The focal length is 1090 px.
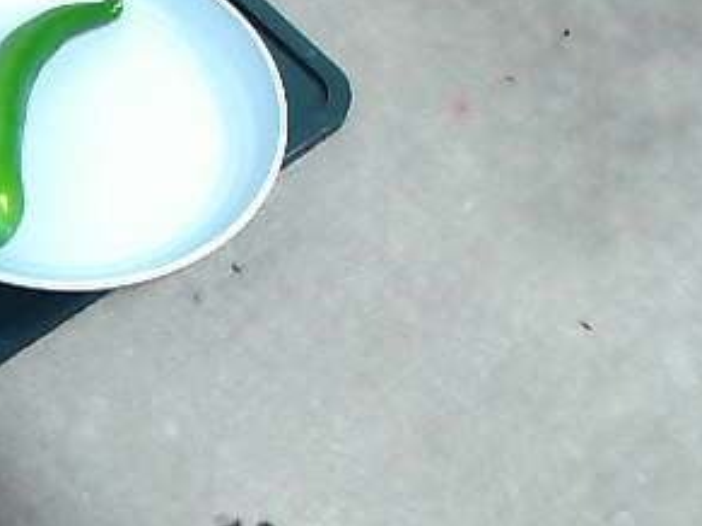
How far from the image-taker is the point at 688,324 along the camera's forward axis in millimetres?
538

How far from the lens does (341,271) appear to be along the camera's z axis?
0.507 m

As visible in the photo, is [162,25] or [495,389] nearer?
[495,389]

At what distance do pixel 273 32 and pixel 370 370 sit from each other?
195mm

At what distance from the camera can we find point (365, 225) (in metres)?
0.524

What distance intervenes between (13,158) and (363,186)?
168 millimetres

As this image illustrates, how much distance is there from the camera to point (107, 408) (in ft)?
1.448

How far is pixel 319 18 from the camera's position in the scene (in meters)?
0.590

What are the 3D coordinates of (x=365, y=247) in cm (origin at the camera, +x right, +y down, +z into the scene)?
(0.7, -0.7, 51.7)

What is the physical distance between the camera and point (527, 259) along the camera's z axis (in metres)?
0.536

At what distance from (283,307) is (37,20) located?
0.592ft

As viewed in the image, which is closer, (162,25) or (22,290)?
(22,290)

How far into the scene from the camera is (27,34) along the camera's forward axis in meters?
0.505

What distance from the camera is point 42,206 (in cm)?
48.3

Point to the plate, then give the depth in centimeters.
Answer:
(158, 143), 51.7 centimeters

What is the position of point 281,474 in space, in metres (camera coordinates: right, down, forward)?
(-0.028, 0.087, 0.444)

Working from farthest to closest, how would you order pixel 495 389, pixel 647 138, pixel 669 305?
1. pixel 647 138
2. pixel 669 305
3. pixel 495 389

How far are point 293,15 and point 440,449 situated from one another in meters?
0.250
